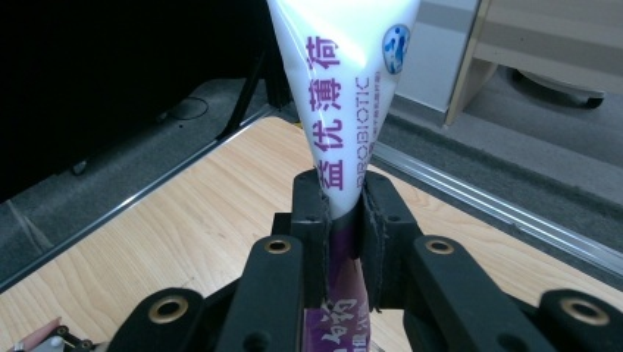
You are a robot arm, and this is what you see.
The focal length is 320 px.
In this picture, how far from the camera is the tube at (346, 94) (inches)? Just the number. 3.0
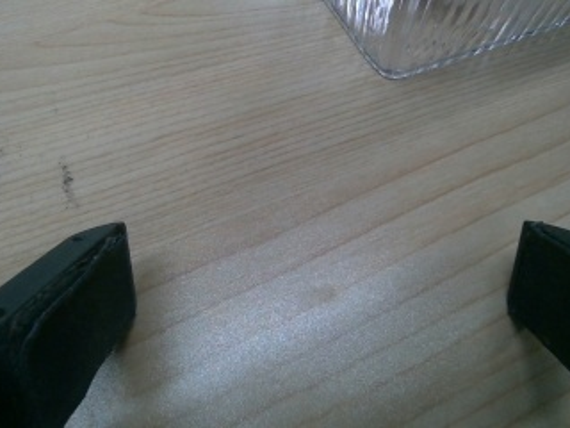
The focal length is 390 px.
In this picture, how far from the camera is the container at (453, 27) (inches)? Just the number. 5.0
